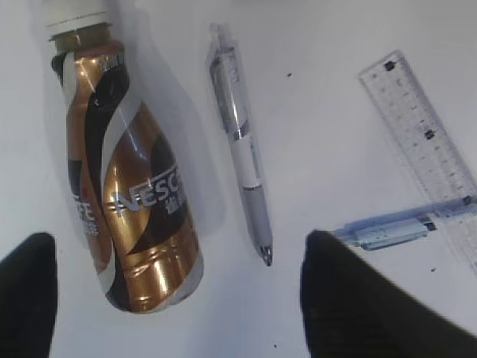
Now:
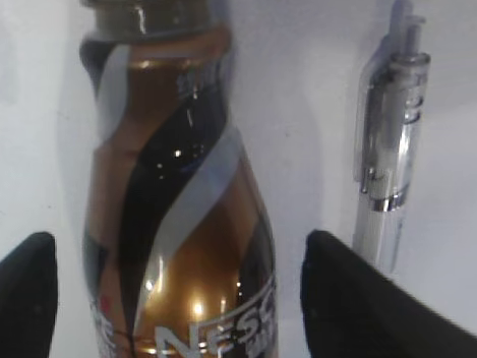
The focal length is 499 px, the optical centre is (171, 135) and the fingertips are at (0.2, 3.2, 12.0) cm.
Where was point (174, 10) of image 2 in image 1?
[93, 34]
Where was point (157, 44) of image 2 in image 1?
[87, 48]
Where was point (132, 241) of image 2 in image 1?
[92, 150]
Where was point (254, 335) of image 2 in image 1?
[168, 197]
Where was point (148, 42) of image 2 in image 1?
[83, 48]
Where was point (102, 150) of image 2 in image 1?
[70, 110]
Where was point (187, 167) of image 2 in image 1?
[112, 105]
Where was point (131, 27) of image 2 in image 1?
[74, 44]
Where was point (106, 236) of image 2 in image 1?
[78, 153]
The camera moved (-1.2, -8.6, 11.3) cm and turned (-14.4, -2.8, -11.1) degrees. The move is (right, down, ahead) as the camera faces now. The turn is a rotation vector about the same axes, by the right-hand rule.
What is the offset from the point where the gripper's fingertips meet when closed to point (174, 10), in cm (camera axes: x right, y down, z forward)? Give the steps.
Match in image 1: (93, 34)
Lens distortion: small
Corrected for the turn = (93, 34) rotated by (14.4, 2.8, 11.1) degrees = (147, -117)
Shift in y = -117 - 10 = -127 px
Pixels from centre = -117 - 135 = -252 px
Depth = (focal length * move down - pixels from centre * move ahead) / shift = (499 * (-8.6) - (-252) * 11.3) / (-127) = (-4291.4 - (-2847.6)) / (-127) = -1443.8 / (-127) = 11.4 cm
Right of the camera = (x - centre x) * depth / focal length = (174 - 171) * 11.4 / 499 = 0.1 cm
Down from the camera = (y - centre y) * depth / focal length = (10 - 135) * 11.4 / 499 = -2.9 cm
From the fingertips = (right, down, depth) - fingertips = (0.1, -2.9, 11.4) - (0.2, 3.2, 12.0) = (-0.1, -6.1, -0.6) cm
Between the fingers? no
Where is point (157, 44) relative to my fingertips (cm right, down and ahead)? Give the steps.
Match in image 1: (87, 48)
Lens distortion: small
Corrected for the turn = (87, 48) rotated by (14.4, 2.8, 11.1) degrees = (138, -102)
Shift in y = -102 - 44 = -146 px
Pixels from centre = -102 - 135 = -237 px
Depth = (focal length * move down - pixels from centre * move ahead) / shift = (499 * (-8.6) - (-237) * 11.3) / (-146) = (-4291.4 - (-2678.1)) / (-146) = -1613.3 / (-146) = 11.0 cm
Right of the camera = (x - centre x) * depth / focal length = (157 - 171) * 11.0 / 499 = -0.3 cm
Down from the camera = (y - centre y) * depth / focal length = (44 - 135) * 11.0 / 499 = -2.0 cm
From the fingertips = (right, down, depth) - fingertips = (-0.3, -2.0, 11.0) - (0.2, 3.2, 12.0) = (-0.5, -5.2, -1.0) cm
Between the fingers? no
